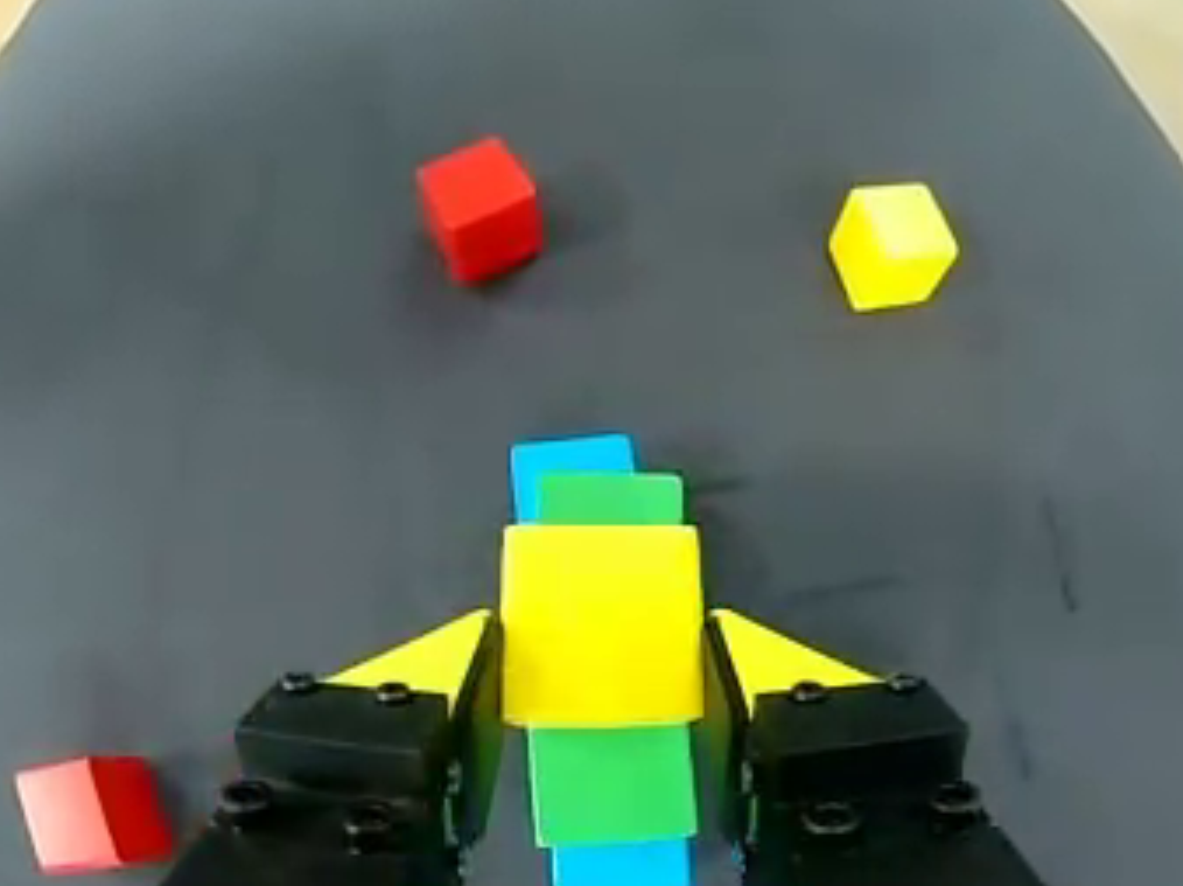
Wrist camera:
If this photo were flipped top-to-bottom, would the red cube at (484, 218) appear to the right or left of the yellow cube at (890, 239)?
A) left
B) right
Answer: A)
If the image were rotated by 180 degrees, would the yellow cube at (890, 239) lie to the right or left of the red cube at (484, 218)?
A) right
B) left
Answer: B)
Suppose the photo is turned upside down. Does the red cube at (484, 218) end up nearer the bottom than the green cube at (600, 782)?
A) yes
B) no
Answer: A)
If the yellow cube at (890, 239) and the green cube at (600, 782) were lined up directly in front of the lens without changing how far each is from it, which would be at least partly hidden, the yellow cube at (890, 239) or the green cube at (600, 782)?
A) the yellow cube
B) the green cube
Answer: A)
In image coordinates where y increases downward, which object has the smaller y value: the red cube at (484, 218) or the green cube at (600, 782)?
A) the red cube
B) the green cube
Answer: A)
